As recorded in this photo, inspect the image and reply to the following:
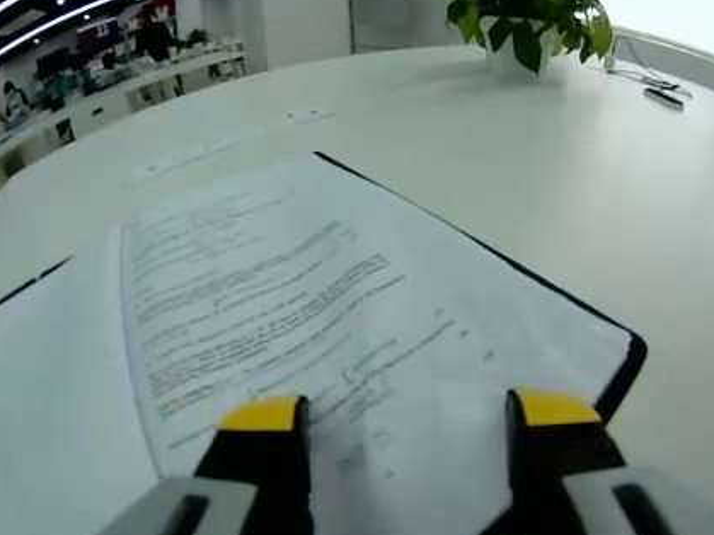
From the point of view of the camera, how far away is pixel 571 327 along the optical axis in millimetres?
133

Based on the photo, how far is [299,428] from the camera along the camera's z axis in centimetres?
8.9

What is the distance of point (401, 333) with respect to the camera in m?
0.148

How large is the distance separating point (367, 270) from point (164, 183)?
0.275 metres

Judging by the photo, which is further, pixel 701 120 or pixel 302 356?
pixel 701 120

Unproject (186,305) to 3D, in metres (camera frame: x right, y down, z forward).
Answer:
(-0.091, 0.022, 0.176)

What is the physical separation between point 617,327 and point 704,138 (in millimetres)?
529

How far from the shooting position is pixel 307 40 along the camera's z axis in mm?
2378

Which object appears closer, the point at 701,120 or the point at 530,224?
the point at 530,224

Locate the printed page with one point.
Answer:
(304, 283)

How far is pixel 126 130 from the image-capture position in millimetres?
602

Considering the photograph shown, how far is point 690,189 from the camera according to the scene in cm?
22.6

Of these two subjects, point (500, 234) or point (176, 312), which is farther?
point (500, 234)

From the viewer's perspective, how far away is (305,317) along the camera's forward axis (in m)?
0.162

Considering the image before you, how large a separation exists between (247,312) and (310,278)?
0.037 m

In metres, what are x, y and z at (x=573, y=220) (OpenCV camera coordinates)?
(0.147, -0.030, 0.211)

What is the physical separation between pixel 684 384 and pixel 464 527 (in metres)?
0.121

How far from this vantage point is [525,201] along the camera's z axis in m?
0.236
